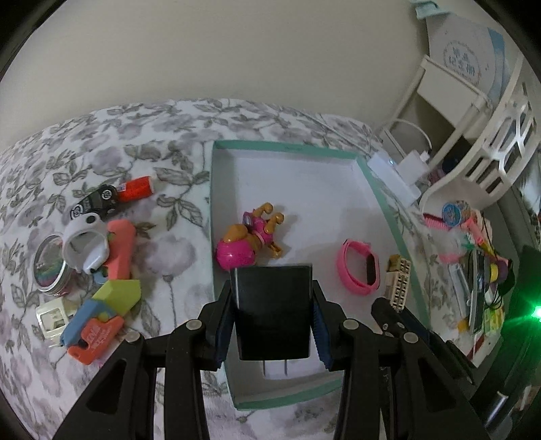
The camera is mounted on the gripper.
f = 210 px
(1) What's the extra depth of point (x=255, y=371) beyond point (x=210, y=327)? A rough figure will do.
Solution: About 8 centimeters.
(2) What's the extra depth of point (x=323, y=193) beyond point (x=413, y=287)? A rough figure will do.
Solution: About 7 centimeters.
(3) What's the extra depth of point (x=345, y=209) beyond point (x=238, y=220)? A rough figure will do.
Solution: About 4 centimeters.
(4) Less than 15 centimeters between the lens and point (x=398, y=223)? (Y/N)
Solution: N.
(5) Straight-line distance, point (x=345, y=209) to point (x=255, y=371)? A rough figure will do.
Solution: About 23 centimeters.
